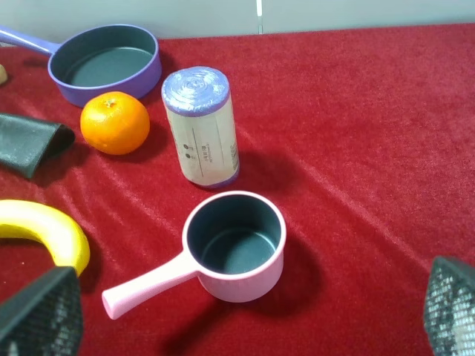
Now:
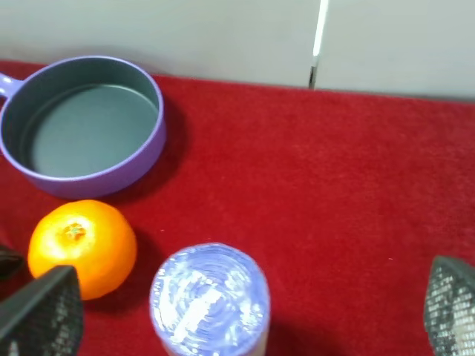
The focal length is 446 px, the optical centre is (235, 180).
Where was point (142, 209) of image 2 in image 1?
[151, 109]
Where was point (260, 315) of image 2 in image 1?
[223, 88]
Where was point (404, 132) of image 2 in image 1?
[325, 48]
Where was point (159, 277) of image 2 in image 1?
[165, 82]
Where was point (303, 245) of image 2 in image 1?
[261, 113]
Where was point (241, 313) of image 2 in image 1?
[213, 88]
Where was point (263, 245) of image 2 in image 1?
[234, 117]
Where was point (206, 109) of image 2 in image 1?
[188, 53]
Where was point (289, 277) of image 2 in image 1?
[253, 130]
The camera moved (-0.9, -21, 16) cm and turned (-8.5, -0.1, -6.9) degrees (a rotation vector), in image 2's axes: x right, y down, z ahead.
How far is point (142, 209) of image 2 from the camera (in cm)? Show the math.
Match in image 1: (151, 109)
Lens distortion: small
With the camera's turn undone = (151, 109) rotated by (8.5, 0.1, 6.9) degrees = (162, 29)
Disparity in y = 29 - 209 = -180 px
Pixels from centre = 29 - 180 = -151 px
Depth = (focal length * move down - pixels from centre * move ahead) / disparity = (446 * (-21) - (-151) * 16) / (-180) = (-9366 - (-2416)) / (-180) = -6950 / (-180) = 38.6 cm
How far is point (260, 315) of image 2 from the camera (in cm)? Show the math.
Match in image 1: (223, 88)
Lens distortion: small
With the camera's turn undone = (223, 88) rotated by (8.5, 0.1, 6.9) degrees = (239, 16)
Disparity in y = 16 - 315 = -299 px
Pixels from centre = 16 - 180 = -164 px
Depth = (focal length * move down - pixels from centre * move ahead) / disparity = (446 * (-21) - (-164) * 16) / (-299) = (-9366 - (-2624)) / (-299) = -6742 / (-299) = 22.5 cm
